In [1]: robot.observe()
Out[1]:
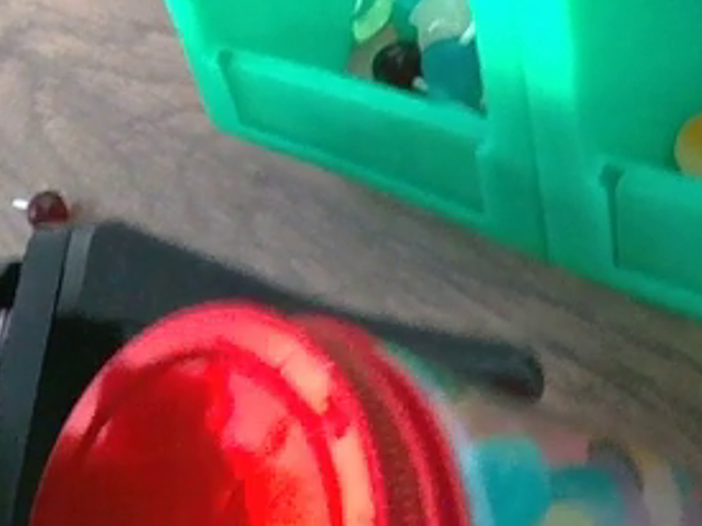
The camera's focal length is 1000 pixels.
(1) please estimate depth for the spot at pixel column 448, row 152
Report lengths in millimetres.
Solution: roughly 211 millimetres
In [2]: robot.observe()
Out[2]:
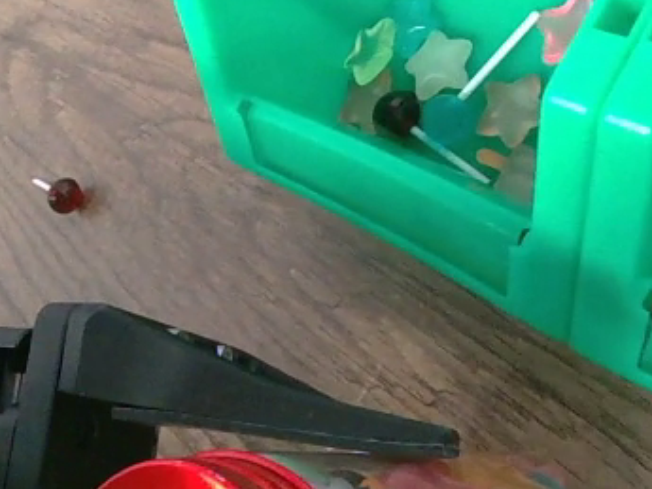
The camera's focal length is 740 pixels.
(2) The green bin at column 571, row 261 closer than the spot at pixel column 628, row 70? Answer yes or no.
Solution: no
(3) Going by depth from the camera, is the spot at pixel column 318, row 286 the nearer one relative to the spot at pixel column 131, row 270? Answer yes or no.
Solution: yes
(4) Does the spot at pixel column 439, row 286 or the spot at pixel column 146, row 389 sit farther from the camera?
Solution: the spot at pixel column 439, row 286
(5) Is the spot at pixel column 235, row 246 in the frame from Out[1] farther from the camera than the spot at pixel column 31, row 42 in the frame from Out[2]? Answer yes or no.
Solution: no
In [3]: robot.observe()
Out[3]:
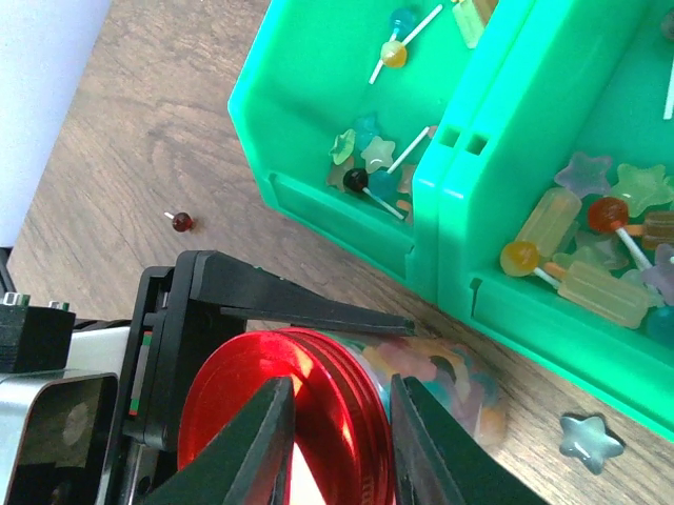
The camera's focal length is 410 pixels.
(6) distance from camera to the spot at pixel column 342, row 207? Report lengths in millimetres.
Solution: roughly 193 millimetres
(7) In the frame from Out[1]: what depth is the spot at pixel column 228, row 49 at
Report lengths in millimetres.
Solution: roughly 263 millimetres
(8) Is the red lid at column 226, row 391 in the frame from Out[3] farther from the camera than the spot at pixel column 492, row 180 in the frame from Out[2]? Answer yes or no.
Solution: no
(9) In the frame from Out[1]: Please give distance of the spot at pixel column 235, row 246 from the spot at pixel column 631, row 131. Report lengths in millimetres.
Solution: roughly 155 millimetres
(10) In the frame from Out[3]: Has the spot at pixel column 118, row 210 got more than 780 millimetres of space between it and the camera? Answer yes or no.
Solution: no
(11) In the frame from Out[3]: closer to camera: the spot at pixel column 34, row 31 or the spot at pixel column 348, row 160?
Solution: the spot at pixel column 348, row 160
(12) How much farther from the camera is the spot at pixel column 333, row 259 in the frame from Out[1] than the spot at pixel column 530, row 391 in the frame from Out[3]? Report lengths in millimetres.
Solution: 107 millimetres
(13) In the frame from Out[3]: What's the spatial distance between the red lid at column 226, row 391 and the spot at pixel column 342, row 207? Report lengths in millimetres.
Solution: roughly 105 millimetres
